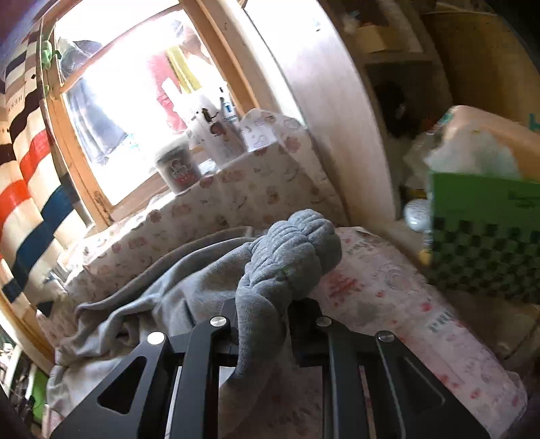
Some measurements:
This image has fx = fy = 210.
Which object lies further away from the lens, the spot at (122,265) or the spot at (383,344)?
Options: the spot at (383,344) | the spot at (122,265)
the spot at (122,265)
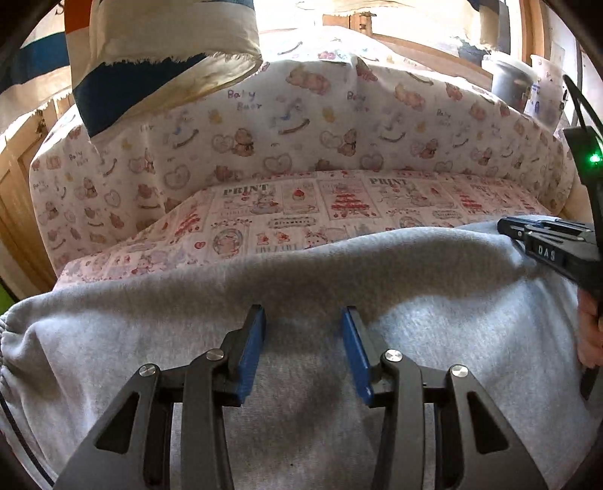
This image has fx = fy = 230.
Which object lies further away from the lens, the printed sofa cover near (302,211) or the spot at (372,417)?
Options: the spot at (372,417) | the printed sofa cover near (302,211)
the printed sofa cover near (302,211)
